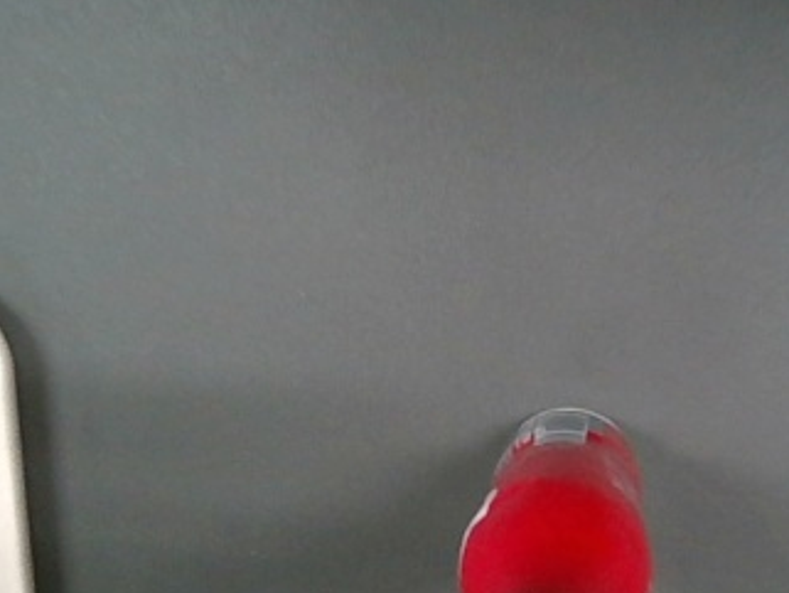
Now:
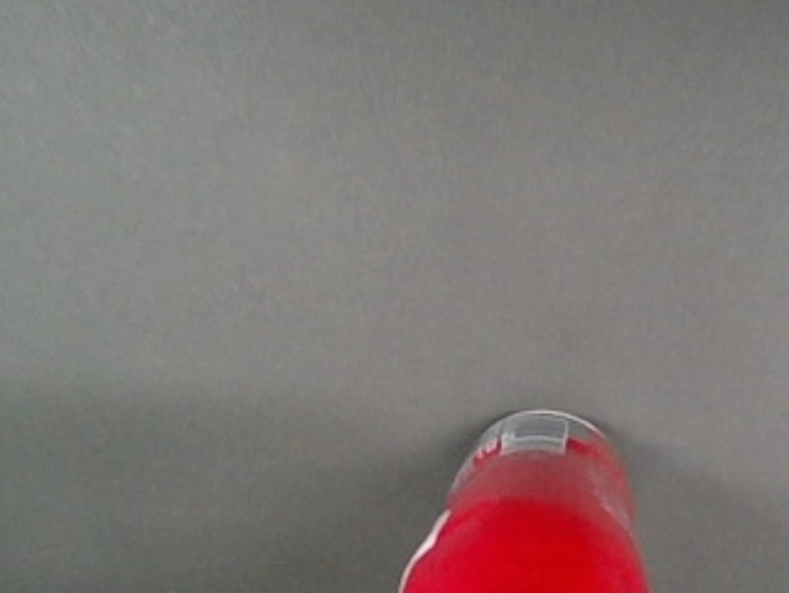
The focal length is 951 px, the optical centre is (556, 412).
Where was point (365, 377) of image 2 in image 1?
[413, 368]
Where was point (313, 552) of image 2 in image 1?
[371, 516]
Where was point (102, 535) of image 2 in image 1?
[193, 505]
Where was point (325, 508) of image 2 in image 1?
[381, 479]
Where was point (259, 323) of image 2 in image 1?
[323, 324]
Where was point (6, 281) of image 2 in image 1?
[110, 293]
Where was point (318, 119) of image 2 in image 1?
[369, 151]
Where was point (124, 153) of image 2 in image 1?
[206, 183]
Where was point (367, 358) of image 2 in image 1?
[414, 351]
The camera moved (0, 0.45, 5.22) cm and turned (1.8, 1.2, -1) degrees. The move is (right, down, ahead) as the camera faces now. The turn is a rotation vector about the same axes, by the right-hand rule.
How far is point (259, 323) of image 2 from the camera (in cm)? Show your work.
In image 1: (323, 324)
Lens distortion: small
Corrected for the turn = (323, 324) rotated by (-1.8, -1.2, 1) degrees = (304, 349)
Parallax in x = 304 − 259 = 45 px
Pixels from centre = 304 − 556 = -252 px
Depth = (focal length × move right − pixels from centre × move ahead) / parallax = (951 × 0 − (-252) × 5.22) / 45 = (0 − (-1315.44)) / 45 = 1315.44 / 45 = 29.2 cm
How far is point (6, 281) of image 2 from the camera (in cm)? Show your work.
In image 1: (110, 293)
Lens distortion: small
Corrected for the turn = (110, 293) rotated by (-1.8, -1.2, 1) degrees = (89, 314)
Parallax in x = 89 − 6 = 83 px
Pixels from centre = 89 − 556 = -467 px
Depth = (focal length × move right − pixels from centre × move ahead) / parallax = (951 × 0 − (-467) × 5.22) / 83 = (0 − (-2437.74)) / 83 = 2437.74 / 83 = 29.4 cm
